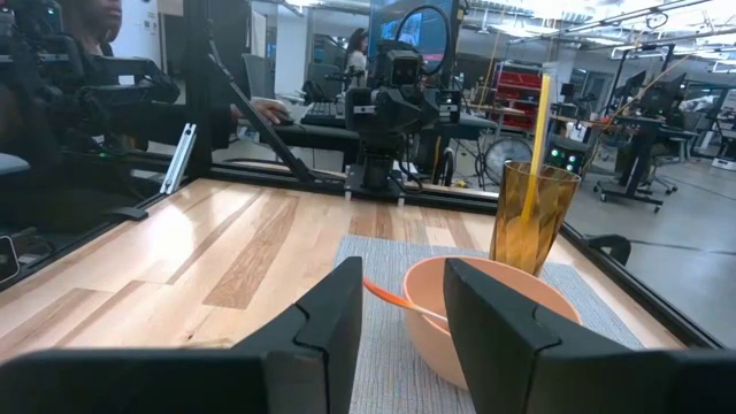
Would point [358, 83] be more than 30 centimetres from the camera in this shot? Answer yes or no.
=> Yes
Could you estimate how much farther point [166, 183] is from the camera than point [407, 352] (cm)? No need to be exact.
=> 28
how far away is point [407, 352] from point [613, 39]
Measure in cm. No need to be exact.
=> 538
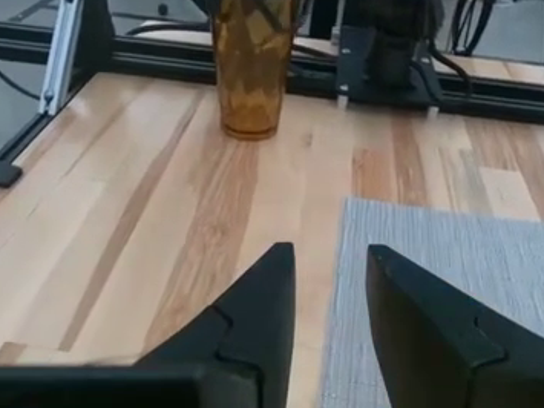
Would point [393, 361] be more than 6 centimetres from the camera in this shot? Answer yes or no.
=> Yes
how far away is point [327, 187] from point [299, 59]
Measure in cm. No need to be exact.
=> 24
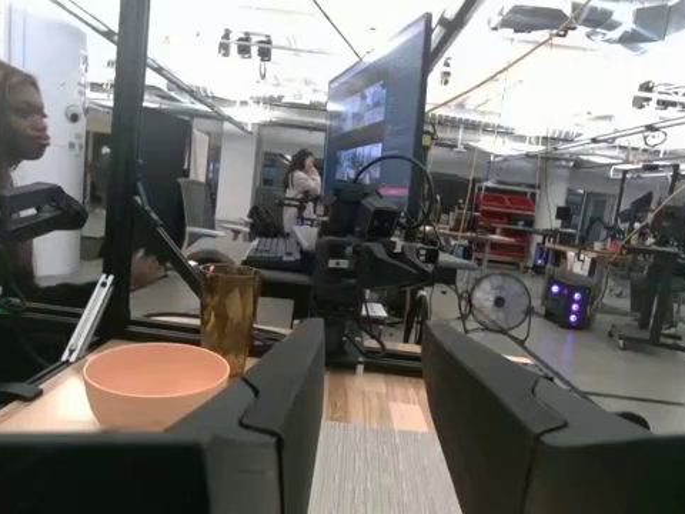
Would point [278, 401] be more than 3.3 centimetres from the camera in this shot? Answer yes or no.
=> Yes
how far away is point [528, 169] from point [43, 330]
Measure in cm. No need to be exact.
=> 489
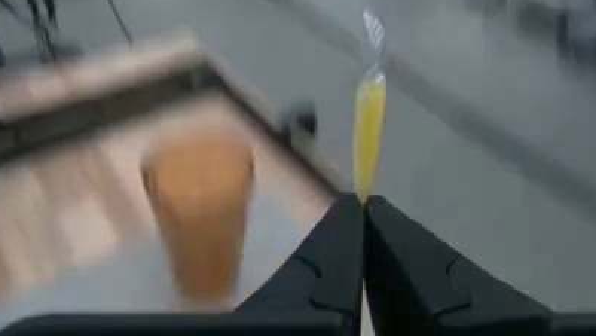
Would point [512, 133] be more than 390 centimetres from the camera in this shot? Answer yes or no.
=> No
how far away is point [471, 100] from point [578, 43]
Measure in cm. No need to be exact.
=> 92
